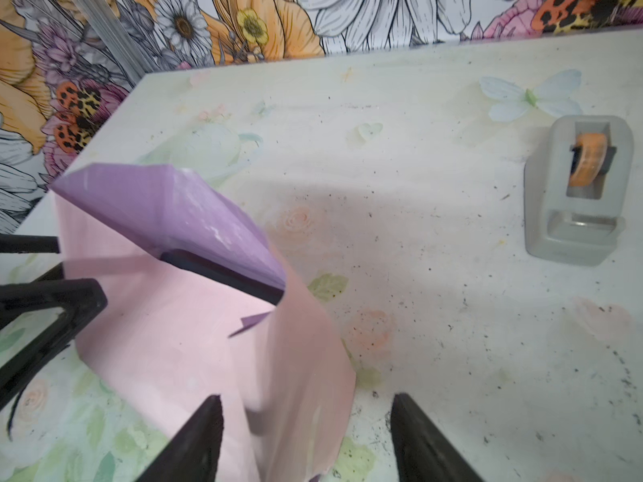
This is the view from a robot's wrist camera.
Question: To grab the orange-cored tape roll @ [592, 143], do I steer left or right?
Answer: right

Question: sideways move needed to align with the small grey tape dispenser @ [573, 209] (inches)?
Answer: right 8.7in

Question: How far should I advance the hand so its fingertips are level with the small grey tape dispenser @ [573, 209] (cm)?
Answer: 15.0cm

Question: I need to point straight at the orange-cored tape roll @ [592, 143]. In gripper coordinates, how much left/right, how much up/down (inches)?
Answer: right 9.1in / up 2.6in

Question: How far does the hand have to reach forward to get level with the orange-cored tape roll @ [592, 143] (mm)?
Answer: 166mm

